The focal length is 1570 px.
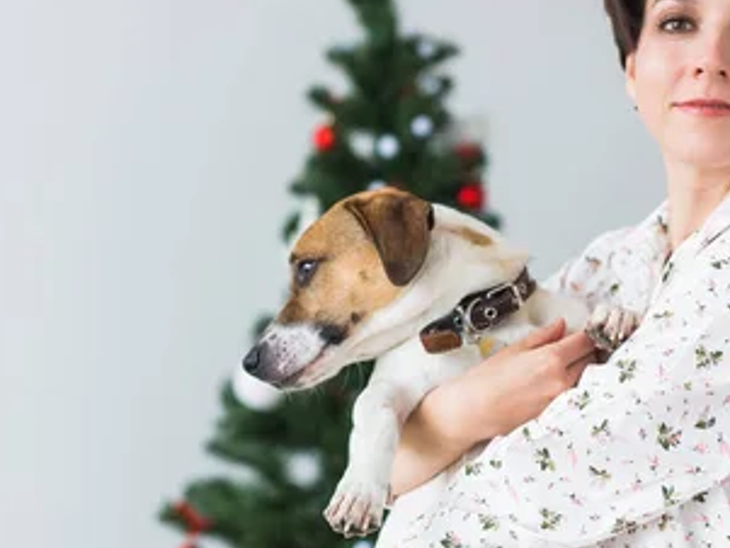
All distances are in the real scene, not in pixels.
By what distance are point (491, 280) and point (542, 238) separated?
7.08 ft

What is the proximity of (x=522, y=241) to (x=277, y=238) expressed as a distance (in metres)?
0.65

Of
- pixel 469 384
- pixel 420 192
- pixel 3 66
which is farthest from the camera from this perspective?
pixel 3 66

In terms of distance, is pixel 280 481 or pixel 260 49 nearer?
pixel 280 481

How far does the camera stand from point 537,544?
4.92ft

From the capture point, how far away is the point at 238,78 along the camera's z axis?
361 centimetres

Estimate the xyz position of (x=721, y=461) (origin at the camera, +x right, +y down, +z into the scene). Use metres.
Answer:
(0.34, 0.18, 1.47)

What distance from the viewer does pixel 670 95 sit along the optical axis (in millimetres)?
1617

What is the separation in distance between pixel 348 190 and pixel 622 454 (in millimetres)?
1350

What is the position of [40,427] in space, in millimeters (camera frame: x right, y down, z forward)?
(-719, 342, 3499)

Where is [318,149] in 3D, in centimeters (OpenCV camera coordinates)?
(-8, -22, 278)

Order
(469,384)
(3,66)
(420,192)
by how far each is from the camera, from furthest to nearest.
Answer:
(3,66), (420,192), (469,384)

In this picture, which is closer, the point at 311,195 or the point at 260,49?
the point at 311,195

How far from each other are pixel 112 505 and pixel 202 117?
0.90 m

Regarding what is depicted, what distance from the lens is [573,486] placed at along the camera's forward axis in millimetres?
1471

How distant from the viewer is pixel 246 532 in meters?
2.86

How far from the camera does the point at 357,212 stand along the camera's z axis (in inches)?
68.2

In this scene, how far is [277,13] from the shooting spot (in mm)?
3629

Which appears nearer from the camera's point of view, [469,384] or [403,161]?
[469,384]

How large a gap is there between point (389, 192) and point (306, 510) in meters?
1.21

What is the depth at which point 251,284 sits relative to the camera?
362 centimetres

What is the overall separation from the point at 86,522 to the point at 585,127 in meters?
1.55

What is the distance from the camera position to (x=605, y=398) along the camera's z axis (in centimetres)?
146
